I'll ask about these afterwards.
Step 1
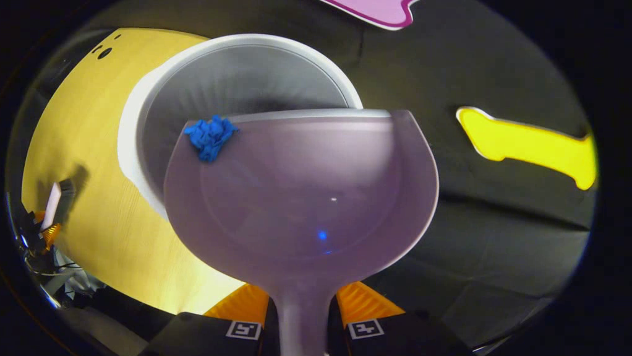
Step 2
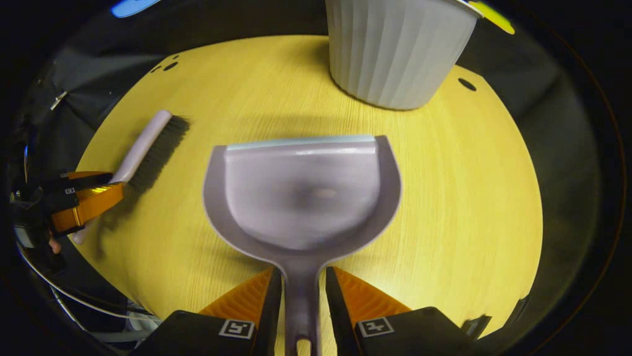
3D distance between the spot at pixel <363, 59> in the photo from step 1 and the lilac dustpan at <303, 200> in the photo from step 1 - 24.0 centimeters.
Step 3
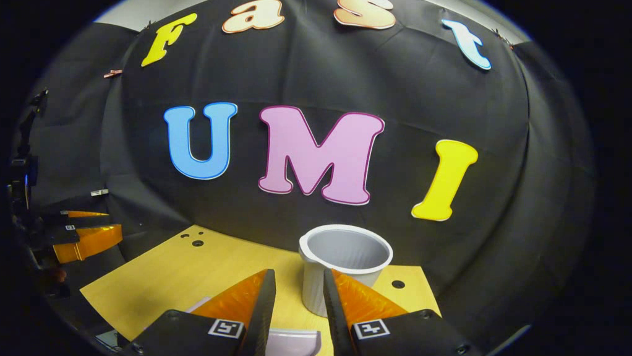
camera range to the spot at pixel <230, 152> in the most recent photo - 63.9 centimeters.
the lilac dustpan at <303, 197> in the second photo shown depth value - 20.6 centimeters.
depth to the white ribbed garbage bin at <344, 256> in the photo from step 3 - 58.3 centimeters.
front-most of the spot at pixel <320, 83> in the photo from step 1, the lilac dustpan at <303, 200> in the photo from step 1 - The lilac dustpan at <303, 200> in the photo from step 1.
